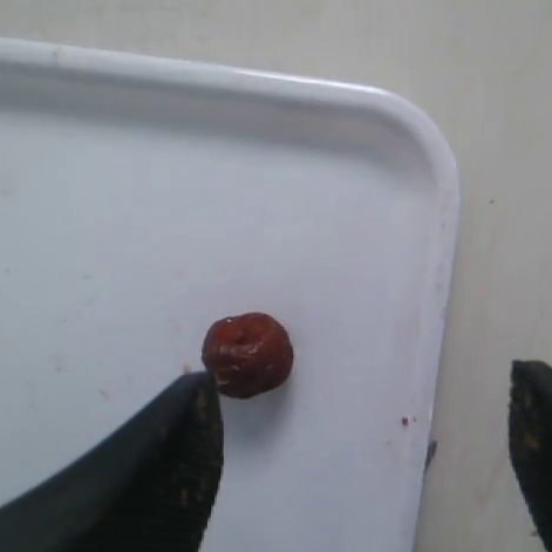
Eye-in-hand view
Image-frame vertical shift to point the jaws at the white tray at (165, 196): up
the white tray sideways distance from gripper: left 2 inches
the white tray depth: 7 inches
